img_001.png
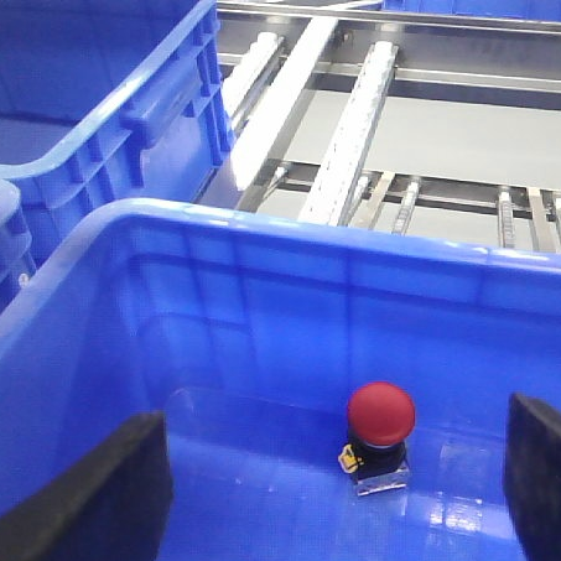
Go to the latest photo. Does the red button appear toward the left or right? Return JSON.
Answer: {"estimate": "right"}
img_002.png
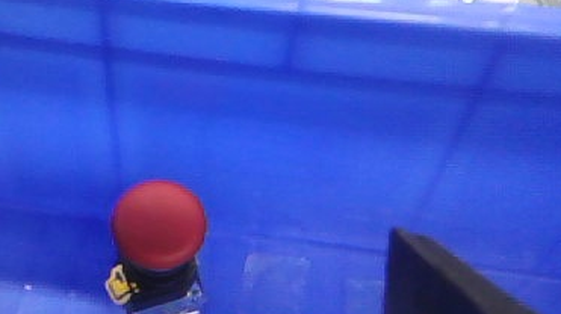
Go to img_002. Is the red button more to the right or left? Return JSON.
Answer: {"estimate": "left"}
